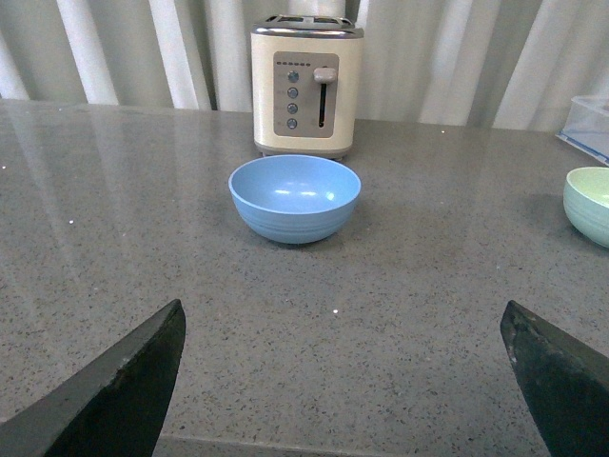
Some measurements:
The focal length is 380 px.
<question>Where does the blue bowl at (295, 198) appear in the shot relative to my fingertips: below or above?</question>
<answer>Above</answer>
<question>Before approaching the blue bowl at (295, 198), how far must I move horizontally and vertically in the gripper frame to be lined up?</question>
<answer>Left 19 millimetres / down 118 millimetres</answer>
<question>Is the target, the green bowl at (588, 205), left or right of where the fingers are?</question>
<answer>Right</answer>
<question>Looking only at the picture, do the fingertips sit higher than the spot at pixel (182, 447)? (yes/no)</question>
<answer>Yes</answer>
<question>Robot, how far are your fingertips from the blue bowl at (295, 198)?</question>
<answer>354 millimetres</answer>
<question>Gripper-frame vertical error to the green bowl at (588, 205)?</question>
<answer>Down 95 millimetres</answer>
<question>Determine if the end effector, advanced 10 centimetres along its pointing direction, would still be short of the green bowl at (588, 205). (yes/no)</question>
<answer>Yes</answer>
